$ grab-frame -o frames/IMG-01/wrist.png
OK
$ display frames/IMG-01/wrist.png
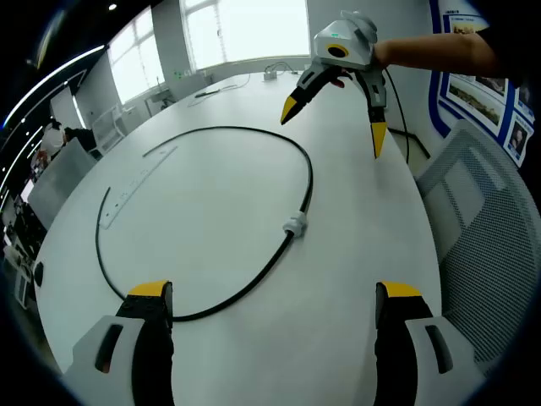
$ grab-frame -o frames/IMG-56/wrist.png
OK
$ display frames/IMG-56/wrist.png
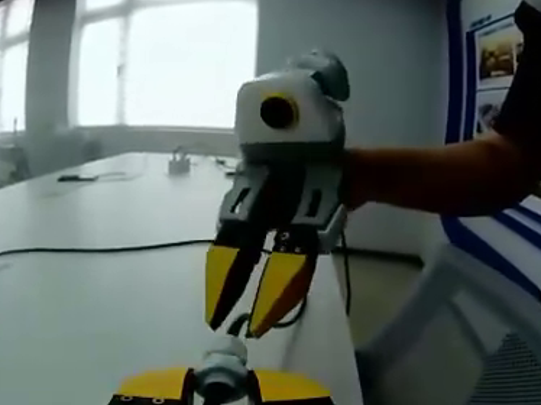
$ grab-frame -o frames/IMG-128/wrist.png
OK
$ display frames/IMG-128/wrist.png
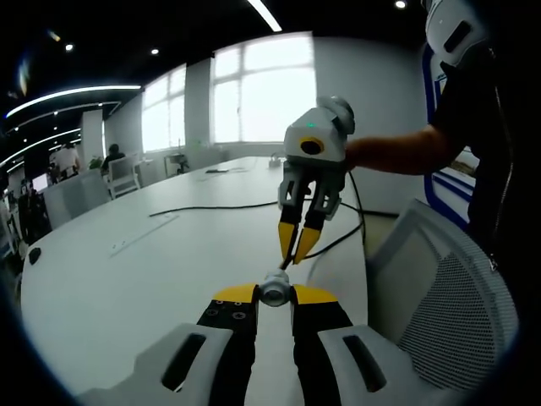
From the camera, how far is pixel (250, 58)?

213.7 centimeters

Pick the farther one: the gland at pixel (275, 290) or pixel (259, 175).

Pixel (259, 175)

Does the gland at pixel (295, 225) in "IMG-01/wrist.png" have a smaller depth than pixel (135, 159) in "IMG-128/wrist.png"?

Yes

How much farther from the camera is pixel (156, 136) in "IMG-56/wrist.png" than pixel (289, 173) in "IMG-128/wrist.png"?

222.1 centimeters

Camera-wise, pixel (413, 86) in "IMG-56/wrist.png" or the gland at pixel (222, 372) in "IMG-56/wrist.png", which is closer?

The gland at pixel (222, 372) in "IMG-56/wrist.png"

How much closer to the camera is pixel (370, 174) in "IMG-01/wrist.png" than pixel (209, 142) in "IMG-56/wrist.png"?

215.8 centimeters

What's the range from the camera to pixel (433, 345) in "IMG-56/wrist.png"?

25.5 centimeters

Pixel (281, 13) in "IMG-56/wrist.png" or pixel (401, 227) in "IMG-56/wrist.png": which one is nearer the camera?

Pixel (281, 13) in "IMG-56/wrist.png"

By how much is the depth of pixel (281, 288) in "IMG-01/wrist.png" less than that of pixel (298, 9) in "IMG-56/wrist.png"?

193.1 centimeters

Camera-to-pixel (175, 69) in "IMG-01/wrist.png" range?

197.2 centimeters

